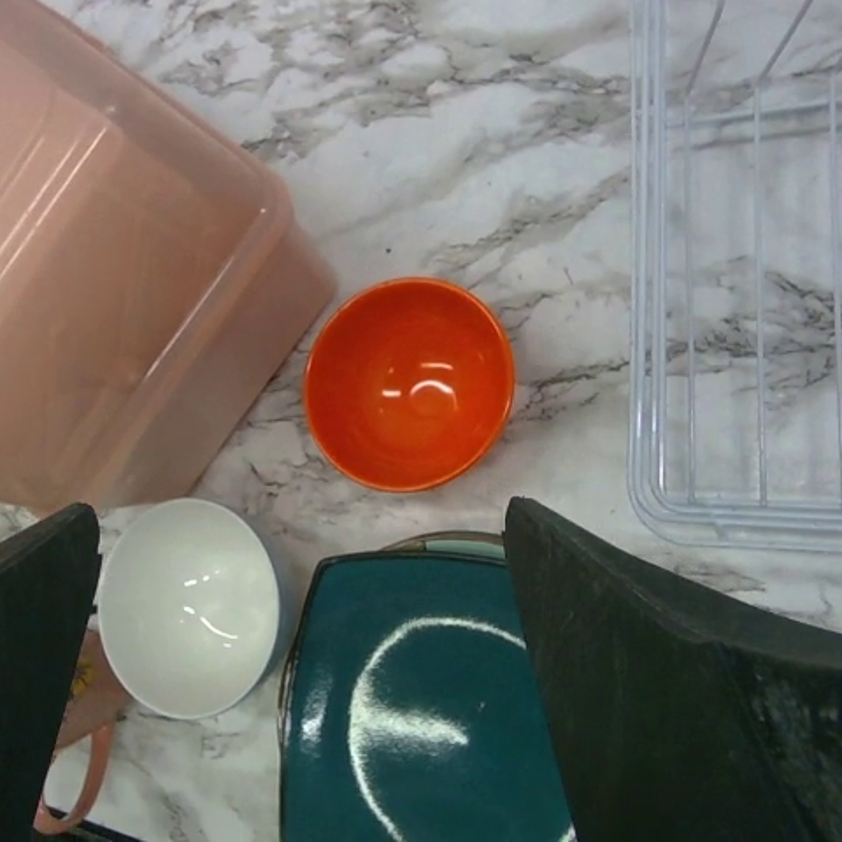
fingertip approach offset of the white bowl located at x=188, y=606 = 4.4 in.
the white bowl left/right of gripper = Left.
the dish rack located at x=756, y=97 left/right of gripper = Right.
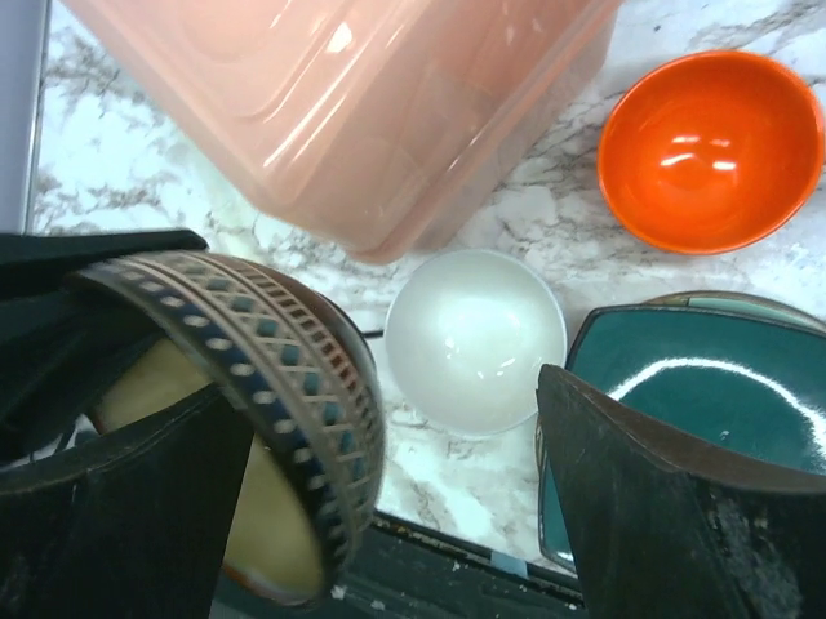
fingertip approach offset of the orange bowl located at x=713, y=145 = 7.3 in.
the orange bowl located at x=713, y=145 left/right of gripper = Right.
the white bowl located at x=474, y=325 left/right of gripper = Right.
